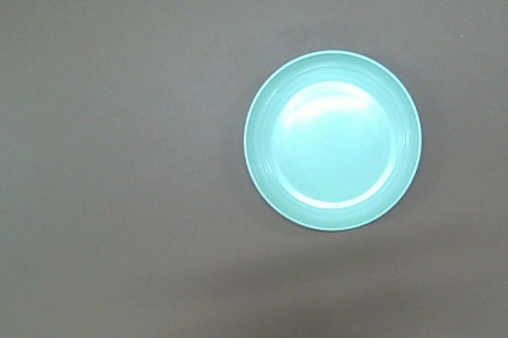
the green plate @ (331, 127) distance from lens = 54cm
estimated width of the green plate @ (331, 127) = 20cm
